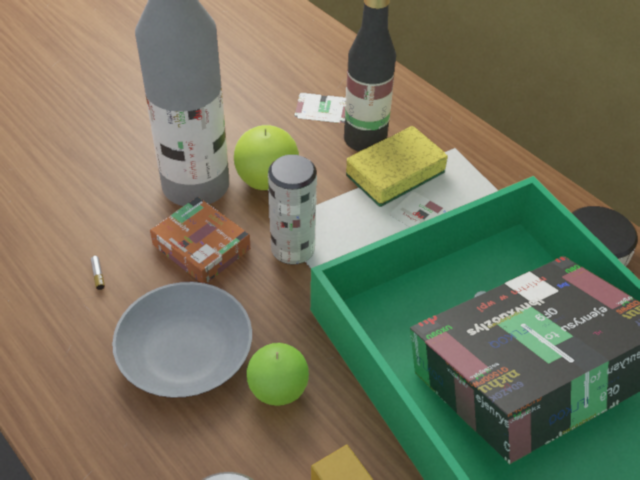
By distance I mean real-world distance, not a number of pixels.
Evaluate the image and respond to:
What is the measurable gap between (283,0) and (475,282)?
632 millimetres

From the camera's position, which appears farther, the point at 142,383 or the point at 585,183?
the point at 585,183

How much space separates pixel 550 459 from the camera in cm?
82.4

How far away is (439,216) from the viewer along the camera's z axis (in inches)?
36.98

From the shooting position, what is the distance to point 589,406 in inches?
30.92

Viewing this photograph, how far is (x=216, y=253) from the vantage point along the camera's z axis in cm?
96.1

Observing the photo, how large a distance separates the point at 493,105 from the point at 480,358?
0.873m

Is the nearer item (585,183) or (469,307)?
(469,307)

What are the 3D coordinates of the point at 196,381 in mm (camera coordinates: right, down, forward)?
(-130, 148, 874)

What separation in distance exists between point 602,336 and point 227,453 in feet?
1.258

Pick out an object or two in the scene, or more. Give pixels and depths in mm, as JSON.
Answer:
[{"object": "box", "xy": [533, 356], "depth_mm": 790}, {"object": "bowl", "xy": [182, 339], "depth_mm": 910}]

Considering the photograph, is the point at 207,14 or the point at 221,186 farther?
the point at 221,186

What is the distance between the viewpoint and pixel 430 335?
83.9 cm

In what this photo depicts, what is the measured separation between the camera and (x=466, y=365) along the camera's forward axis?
79.3cm

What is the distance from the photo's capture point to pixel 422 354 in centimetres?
84.9

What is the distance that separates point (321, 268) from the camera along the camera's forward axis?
886 mm

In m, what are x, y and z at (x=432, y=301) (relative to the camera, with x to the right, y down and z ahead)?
(0.128, 0.070, 0.950)

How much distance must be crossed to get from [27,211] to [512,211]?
0.597m
